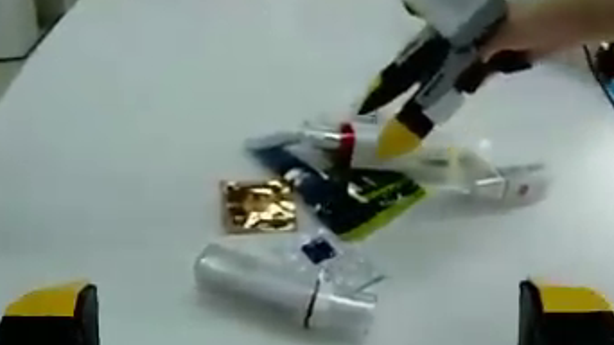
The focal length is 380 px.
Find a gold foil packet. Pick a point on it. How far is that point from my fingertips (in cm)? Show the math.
Where the fingertips would meet: at (290, 273), depth ≈ 12.4 cm
Gold foil packet: at (254, 205), depth ≈ 32.2 cm
Forward = object depth - fingertip depth = 32.2 - 12.4 = 19.8 cm
Right of the fingertips ≈ -3.5 cm
Down from the fingertips ≈ 1.8 cm
Straight-line distance = √(forward² + right² + down²) = √(19.8² + (-3.5)² + 1.8²) = 20.2 cm
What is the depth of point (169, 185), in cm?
33.1
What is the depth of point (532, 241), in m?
0.313
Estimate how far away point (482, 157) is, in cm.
42.8
